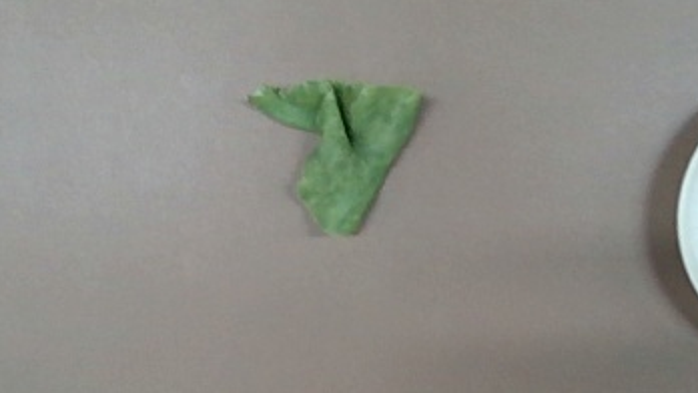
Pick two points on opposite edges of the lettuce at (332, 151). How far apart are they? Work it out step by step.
Physical span ≈ 10.5 cm
Endpoints: (326, 233), (338, 83)
Span in the image = √((338 - 326)² + (233 - 83)²) = 150 px
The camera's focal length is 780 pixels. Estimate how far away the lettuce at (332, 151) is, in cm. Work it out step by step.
Depth = focal length × physical span / span in the image = 780 × 10.5 / 150 = 54.6 cm
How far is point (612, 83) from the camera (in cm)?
54.6
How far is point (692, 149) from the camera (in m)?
0.549
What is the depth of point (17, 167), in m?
0.558
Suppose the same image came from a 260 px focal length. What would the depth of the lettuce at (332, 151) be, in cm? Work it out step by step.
Depth = focal length × physical span / span in the image = 260 × 10.5 / 150 = 18.2 cm
